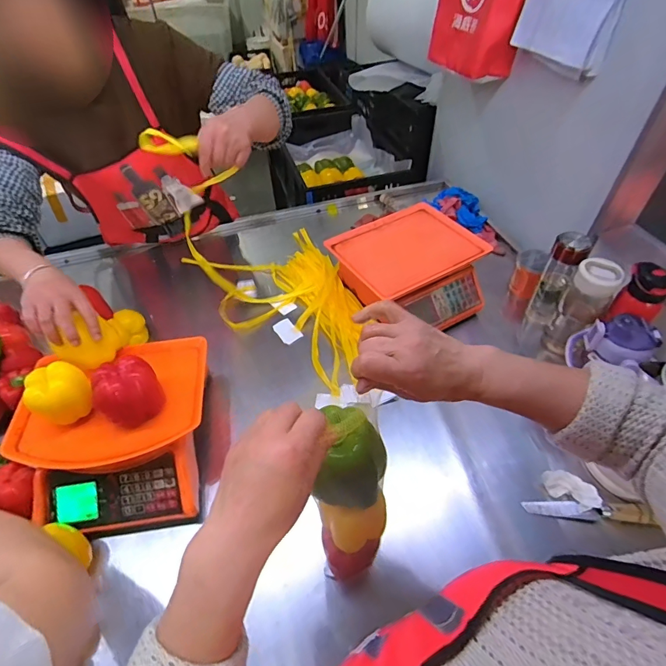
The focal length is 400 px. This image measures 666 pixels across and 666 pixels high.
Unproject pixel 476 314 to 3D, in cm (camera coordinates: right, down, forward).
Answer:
(33.8, -4.3, 95.1)

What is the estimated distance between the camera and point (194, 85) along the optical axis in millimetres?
861

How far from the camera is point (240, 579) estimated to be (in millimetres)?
284

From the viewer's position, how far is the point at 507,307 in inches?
40.85

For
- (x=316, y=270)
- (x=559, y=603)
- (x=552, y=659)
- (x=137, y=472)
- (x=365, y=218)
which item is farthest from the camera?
(x=365, y=218)

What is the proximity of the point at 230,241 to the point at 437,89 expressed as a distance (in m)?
0.902

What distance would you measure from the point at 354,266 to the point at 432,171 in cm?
94.4

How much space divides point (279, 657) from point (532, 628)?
42.0 centimetres

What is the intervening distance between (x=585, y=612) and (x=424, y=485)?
46.0 centimetres

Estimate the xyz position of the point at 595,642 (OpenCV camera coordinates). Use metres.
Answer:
(0.149, 0.176, 0.230)

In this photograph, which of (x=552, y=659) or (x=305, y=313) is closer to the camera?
(x=552, y=659)

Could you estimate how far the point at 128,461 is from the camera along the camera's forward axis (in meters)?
0.622

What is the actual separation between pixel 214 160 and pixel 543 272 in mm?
705

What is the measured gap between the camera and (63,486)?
0.621 meters

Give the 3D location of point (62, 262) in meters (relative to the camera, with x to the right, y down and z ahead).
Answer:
(-0.737, -0.192, 1.103)

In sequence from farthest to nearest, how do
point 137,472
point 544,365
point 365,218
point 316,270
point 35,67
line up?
point 365,218 → point 316,270 → point 35,67 → point 137,472 → point 544,365

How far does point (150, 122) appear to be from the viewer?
2.787ft

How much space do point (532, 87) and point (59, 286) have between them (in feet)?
3.740

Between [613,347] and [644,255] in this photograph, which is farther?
[644,255]

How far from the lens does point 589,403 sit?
37.0cm

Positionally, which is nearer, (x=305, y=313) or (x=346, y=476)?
(x=346, y=476)

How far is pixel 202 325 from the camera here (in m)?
1.220

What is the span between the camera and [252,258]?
112.7 cm
